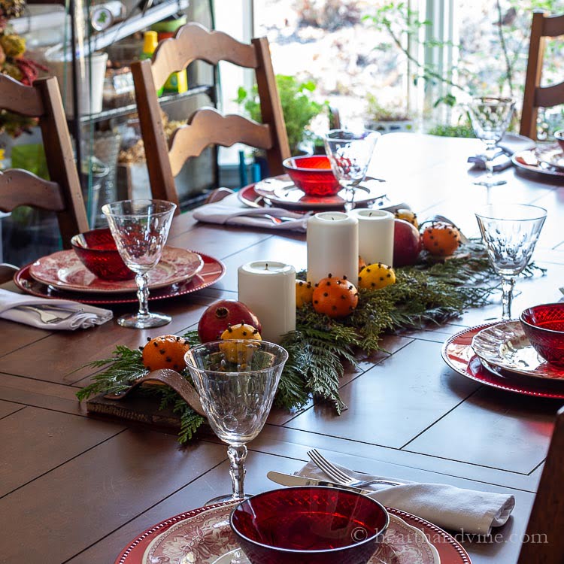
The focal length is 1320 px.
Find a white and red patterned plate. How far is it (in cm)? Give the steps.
Position in the image: (89, 283)
Opposite edges: (31, 275), (201, 269)
Size in pixels = √((201 - 31)² + (275 - 269)²) = 170 px
Actual size ≈ 26.6 cm
Distance = focal length × actual size / size in pixels = 1320 × 26.6 / 170 = 206.5 cm
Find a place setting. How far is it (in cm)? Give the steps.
Position in the image: (117, 265)
Opposite edges: (13, 277), (218, 260)
Size in pixels = √((218 - 13)² + (277 - 260)²) = 206 px
Actual size ≈ 31.5 cm
Distance = focal length × actual size / size in pixels = 1320 × 31.5 / 206 = 201.8 cm
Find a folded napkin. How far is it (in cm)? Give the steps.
Position in the image: (436, 502)
Opposite edges: (296, 472), (507, 517)
Size in pixels = √((507 - 296)² + (517 - 472)²) = 216 px
Actual size ≈ 22.6 cm
Distance = focal length × actual size / size in pixels = 1320 × 22.6 / 216 = 138.1 cm
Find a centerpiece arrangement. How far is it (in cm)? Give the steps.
Position in the image: (321, 315)
Opposite edges: (80, 398), (532, 266)
Size in pixels = √((532 - 80)² + (398 - 266)²) = 471 px
Actual size ≈ 65.0 cm
Distance = focal length × actual size / size in pixels = 1320 × 65.0 / 471 = 182.2 cm
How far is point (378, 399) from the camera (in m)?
1.637
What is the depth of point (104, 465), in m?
1.504
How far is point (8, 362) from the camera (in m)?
1.771
